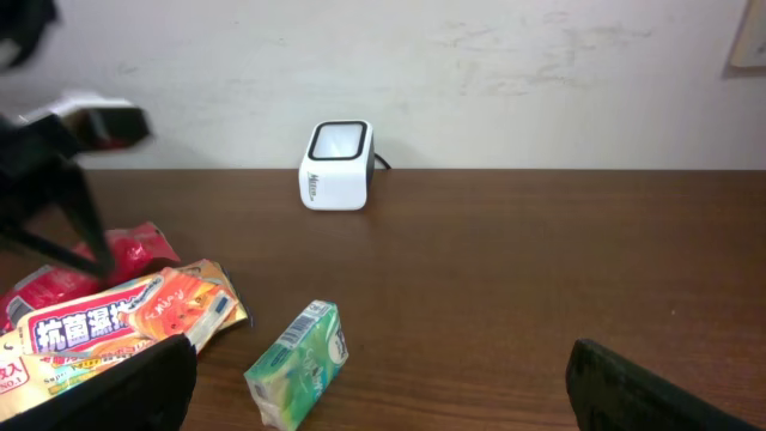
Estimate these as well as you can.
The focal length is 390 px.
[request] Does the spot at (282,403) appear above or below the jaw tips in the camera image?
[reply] In the camera image, the spot at (282,403) is below the jaw tips.
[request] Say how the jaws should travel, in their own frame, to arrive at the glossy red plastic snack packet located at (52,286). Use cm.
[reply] It's 26.3 centimetres left, 10.9 centimetres down and 18.1 centimetres forward.
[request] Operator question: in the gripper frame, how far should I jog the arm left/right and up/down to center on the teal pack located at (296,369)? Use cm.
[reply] To center the teal pack located at (296,369) on the tool axis, the gripper moves 5.3 centimetres left and 11.9 centimetres down.
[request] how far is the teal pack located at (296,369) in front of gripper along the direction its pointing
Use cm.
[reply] Something like 10.9 centimetres.
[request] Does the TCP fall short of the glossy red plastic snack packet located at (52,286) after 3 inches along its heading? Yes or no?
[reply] yes
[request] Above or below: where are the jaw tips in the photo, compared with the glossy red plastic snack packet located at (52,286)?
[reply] The jaw tips appear below the glossy red plastic snack packet located at (52,286) in the photo.
